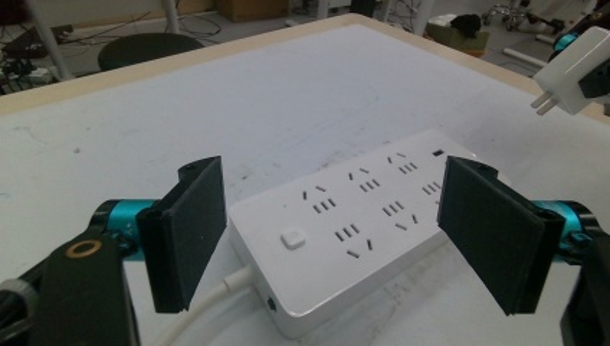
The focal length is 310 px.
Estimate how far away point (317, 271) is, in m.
0.179
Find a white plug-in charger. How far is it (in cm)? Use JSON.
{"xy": [586, 54], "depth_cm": 23.0}
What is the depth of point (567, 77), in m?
0.236
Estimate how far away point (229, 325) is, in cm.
18.0
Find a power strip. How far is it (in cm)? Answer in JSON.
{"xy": [328, 234], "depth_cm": 19.8}
